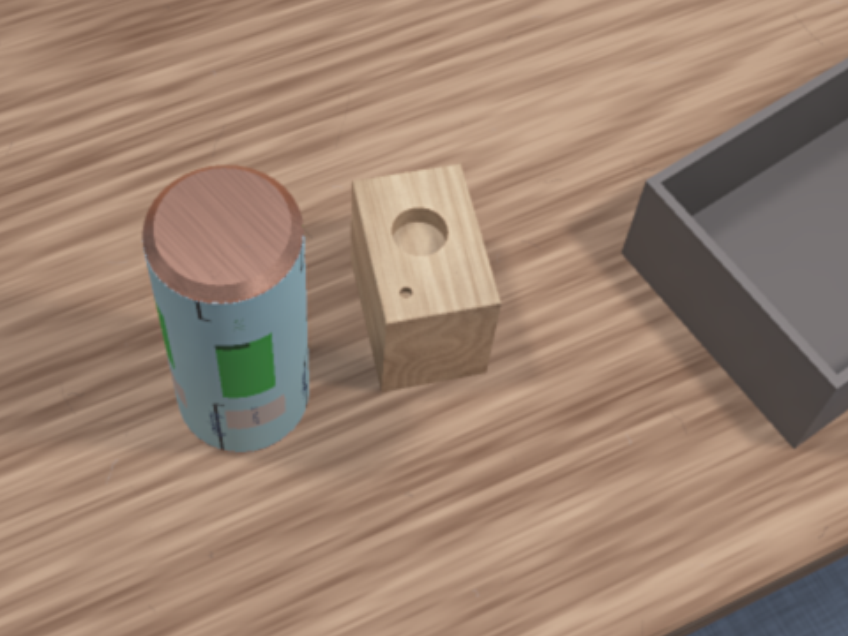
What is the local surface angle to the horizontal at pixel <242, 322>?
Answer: Around 90 degrees.
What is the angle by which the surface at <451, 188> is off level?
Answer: Around 0 degrees.
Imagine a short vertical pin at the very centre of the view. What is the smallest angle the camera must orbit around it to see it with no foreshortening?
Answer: Around 62 degrees.
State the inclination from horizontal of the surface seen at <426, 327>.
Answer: Around 90 degrees.
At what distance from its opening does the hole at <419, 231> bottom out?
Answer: Around 11 mm.
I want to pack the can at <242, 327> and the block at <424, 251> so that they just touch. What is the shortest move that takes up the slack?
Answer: Around 29 mm.
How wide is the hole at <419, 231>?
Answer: Around 22 mm.
